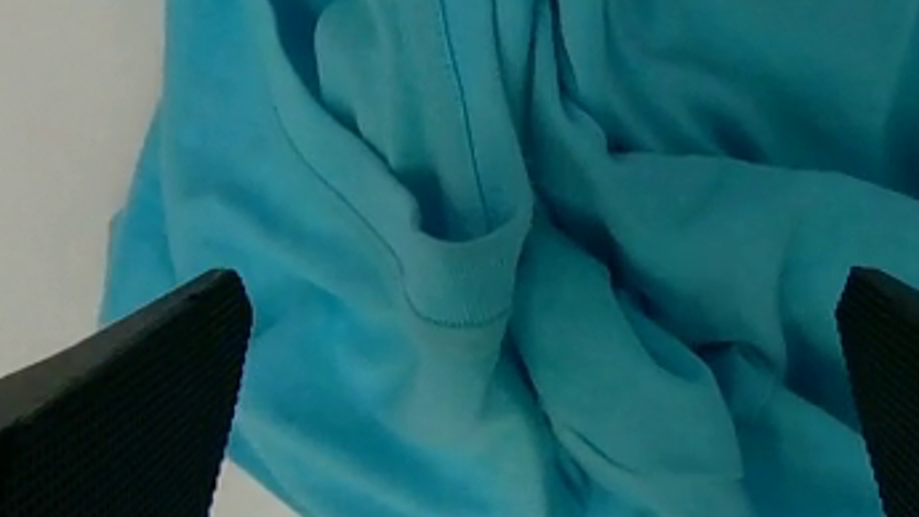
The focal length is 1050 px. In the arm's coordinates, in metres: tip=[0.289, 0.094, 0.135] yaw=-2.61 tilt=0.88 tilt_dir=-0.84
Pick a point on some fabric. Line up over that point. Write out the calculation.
Fabric: pixel (717, 30)
Where the gripper would land: (605, 257)
Gap right in the picture: about 0.021 m
Gap up in the picture: about 0.046 m
Picture right, in the arm's axes = (cos(yaw), sin(yaw)) = (cos(-2.61), sin(-2.61)) = (-0.862, -0.507)
Picture up, in the arm's axes = (-sin(yaw), cos(yaw)) = (0.507, -0.862)
Move = gap right * picture right + gap up * picture up = 0.021 * (-0.862, -0.507) + 0.046 * (0.507, -0.862) = (0.005, -0.050) m
New position = tip + move = (0.289, 0.094) + (0.005, -0.050) = (0.294, 0.044) m
Distance to move = sqrt(0.005^2 + (-0.050)^2) = 0.050 m
Already lined up (within 0.02 m)? 0.050 >= 0.02, so no
